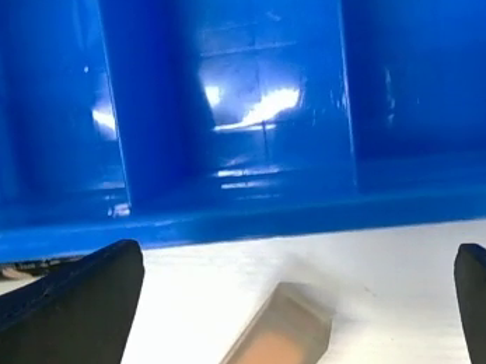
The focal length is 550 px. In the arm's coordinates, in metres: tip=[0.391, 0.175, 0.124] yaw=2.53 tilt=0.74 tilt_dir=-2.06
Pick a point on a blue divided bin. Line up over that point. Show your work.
Blue divided bin: at (160, 48)
Spot straight below the gripper: (307, 234)
Error right in the image ≈ -0.074 m
Error up in the image ≈ 0.064 m
Image right, in the arm's axes = (cos(yaw), sin(yaw)) = (cos(2.53), sin(2.53)) = (-0.819, 0.574)
Image up, in the arm's axes = (-sin(yaw), cos(yaw)) = (-0.574, -0.819)
Move = error right · image right + error up · image up = -0.074 · (-0.819, 0.574) + 0.064 · (-0.574, -0.819) = (0.024, -0.095) m
New position = tip + move = (0.391, 0.175) + (0.024, -0.095) = (0.415, 0.080) m
Length of the move = √(0.024² + (-0.095)²) = 0.098 m
Already lined up (within 0.02 m)? 0.098 ≥ 0.02, so no
